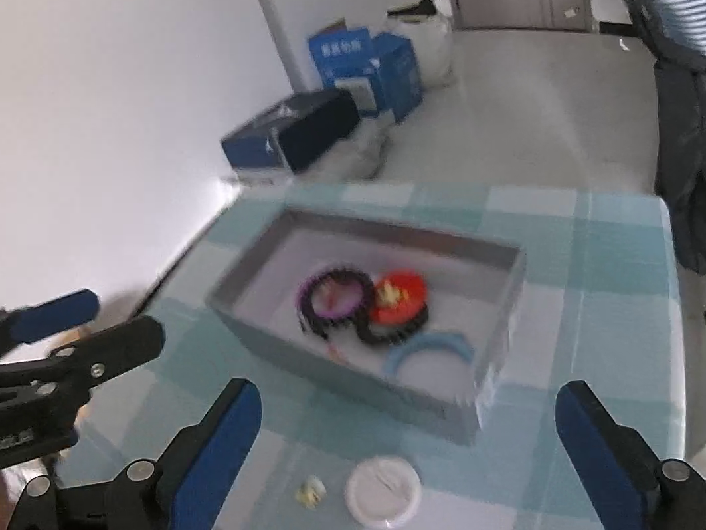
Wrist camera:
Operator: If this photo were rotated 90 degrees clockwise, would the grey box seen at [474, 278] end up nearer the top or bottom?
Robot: bottom
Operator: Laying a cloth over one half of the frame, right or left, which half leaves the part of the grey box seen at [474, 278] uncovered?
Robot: left
